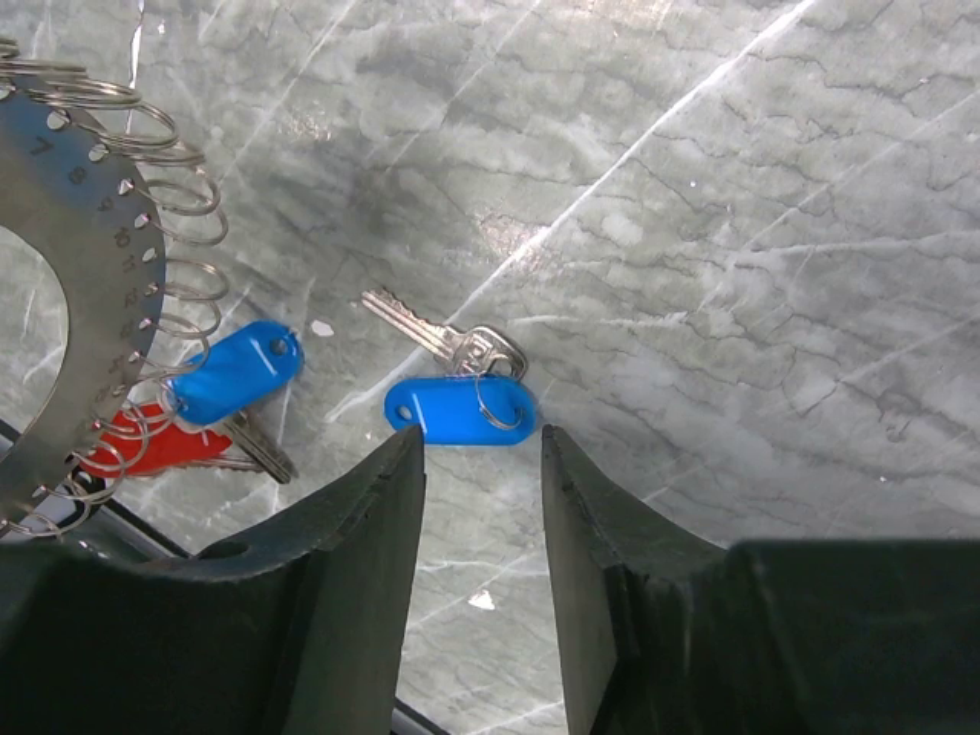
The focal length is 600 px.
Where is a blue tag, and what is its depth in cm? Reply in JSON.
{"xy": [447, 406], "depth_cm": 17.3}
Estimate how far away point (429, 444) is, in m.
0.191
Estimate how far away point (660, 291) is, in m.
0.150
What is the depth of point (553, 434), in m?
0.136
